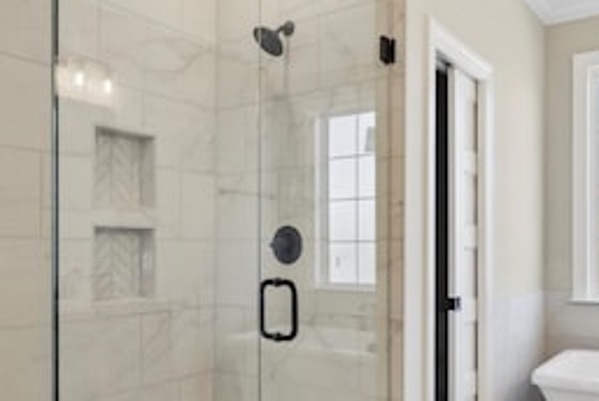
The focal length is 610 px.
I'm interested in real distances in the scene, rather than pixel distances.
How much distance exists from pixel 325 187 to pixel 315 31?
1.89ft

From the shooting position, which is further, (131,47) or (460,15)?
(460,15)

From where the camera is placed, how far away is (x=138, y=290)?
2108 mm

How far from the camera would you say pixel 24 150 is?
1691 mm

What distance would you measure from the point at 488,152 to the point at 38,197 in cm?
212

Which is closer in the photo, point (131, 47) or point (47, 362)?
point (47, 362)

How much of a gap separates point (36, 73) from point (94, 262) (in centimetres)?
60

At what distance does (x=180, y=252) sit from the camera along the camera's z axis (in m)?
2.20

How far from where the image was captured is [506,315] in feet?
10.4

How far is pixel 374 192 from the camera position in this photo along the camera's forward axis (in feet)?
7.58

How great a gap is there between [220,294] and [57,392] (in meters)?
0.83

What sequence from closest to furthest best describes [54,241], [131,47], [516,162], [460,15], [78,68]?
[54,241], [78,68], [131,47], [460,15], [516,162]

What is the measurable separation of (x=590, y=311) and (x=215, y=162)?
105 inches

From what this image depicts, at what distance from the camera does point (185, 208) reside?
2.22 m

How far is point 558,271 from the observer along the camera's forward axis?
3.77 metres

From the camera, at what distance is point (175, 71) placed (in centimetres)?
226

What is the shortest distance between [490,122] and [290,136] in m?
1.29

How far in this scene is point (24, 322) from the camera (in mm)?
1652

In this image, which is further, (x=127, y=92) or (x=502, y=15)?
(x=502, y=15)

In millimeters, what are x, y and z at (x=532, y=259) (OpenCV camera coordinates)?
(1430, 372, 3601)

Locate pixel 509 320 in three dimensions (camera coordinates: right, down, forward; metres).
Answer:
(1.16, 0.66, 3.21)

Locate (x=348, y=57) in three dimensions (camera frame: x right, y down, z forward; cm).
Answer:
(19, -53, 231)

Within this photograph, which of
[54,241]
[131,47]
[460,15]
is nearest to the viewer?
[54,241]
